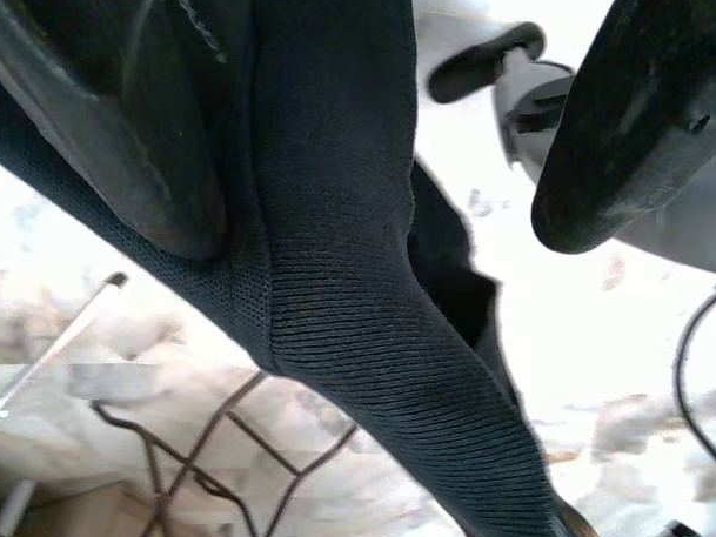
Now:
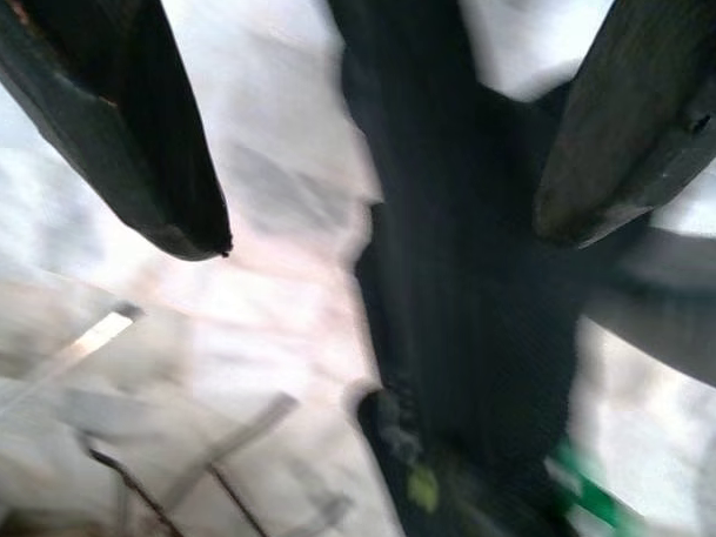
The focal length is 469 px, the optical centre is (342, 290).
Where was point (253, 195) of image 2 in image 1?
hidden
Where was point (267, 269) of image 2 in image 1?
hidden
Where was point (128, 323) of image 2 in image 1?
[122, 292]
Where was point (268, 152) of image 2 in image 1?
hidden
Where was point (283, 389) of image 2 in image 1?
hidden
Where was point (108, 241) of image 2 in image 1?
hidden
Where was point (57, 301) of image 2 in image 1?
[41, 280]
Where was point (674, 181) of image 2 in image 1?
on the gripper
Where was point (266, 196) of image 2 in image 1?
hidden
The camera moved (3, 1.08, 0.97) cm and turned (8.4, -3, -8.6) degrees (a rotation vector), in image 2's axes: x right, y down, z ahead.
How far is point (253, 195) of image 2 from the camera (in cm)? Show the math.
Same point in image 1: hidden, so can't triangulate
Depth by eye ≈ 85.5 cm
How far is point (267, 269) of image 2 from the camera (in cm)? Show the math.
Same point in image 1: hidden, so can't triangulate
Depth by eye ≈ 91.6 cm
